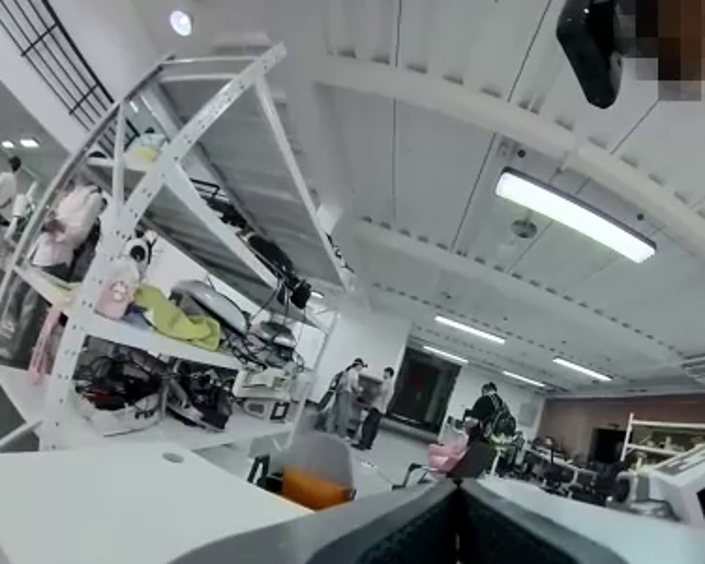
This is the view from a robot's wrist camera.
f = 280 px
**Question:** Give me the depth of the point at (525, 465).
**Answer:** Looks like 4.14 m.

**Question:** How far into the scene is the point at (554, 113), counting from the camera?
**Answer:** Approximately 1.33 m.

**Question:** Say how far the point at (383, 235) is from the point at (698, 343).
**Answer:** Somewhere around 4.46 m.

**Question:** What distance separates the point at (698, 343) from the camera?
**Answer:** About 1.79 m.

**Question:** please estimate depth for the point at (698, 388)
**Answer:** Maybe 2.06 m.

**Question:** which of the point at (696, 371) and the point at (565, 173) does the camera see from farther away
**Answer:** I'd go with the point at (696, 371).

